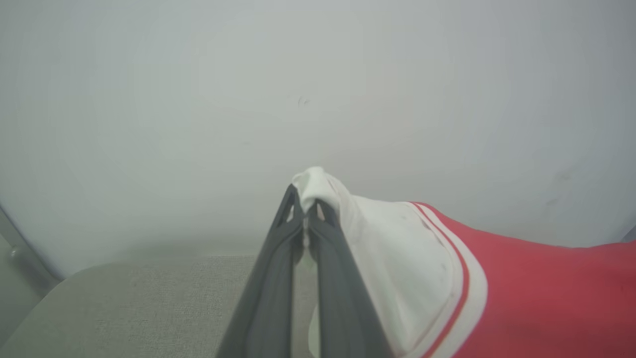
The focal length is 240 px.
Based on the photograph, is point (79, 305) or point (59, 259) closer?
point (79, 305)

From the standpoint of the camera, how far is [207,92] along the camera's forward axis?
1.459ft

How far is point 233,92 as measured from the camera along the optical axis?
44.7 cm

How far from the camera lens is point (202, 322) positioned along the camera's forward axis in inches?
13.00

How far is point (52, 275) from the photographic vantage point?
0.647 metres

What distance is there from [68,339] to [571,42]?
953mm

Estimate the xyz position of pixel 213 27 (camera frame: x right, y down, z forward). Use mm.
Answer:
(-168, -238, 397)

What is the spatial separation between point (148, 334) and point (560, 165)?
0.892 metres

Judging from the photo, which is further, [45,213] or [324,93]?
[45,213]

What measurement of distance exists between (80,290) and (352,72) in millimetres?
569

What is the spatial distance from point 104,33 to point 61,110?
18.4cm

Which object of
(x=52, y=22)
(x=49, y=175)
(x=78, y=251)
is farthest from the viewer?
(x=78, y=251)

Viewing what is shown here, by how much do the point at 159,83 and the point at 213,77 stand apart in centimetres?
9.9

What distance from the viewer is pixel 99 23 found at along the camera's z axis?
38.1 centimetres

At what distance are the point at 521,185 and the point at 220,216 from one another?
0.747 meters

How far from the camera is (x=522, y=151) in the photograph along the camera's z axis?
21.53 inches

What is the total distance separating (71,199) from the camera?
545mm

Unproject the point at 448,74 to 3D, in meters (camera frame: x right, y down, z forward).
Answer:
(0.253, -0.183, 0.458)

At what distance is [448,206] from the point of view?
1.998 feet

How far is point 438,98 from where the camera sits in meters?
0.477

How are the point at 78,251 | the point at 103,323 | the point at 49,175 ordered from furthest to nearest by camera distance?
the point at 78,251
the point at 49,175
the point at 103,323

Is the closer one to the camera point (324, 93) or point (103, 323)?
point (103, 323)

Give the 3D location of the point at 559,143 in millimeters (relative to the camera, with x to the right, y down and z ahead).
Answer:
(570, -63, 543)
